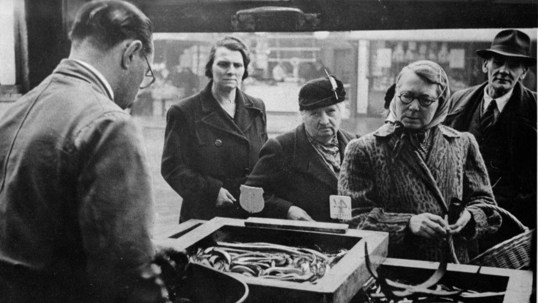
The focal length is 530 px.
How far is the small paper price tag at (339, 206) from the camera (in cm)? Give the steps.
Endpoints: (339, 194), (339, 220)
Real size ≈ 13.0 cm
Apparent size = 220 − 194 = 26 px
Distance = focal length × real size ÷ apparent size = 530 × 13.0 ÷ 26 = 265.0 cm
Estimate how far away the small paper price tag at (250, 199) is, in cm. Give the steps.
Endpoints: (251, 186), (251, 213)
Real size ≈ 14.9 cm
Apparent size = 213 − 186 = 27 px
Distance = focal length × real size ÷ apparent size = 530 × 14.9 ÷ 27 = 292.5 cm
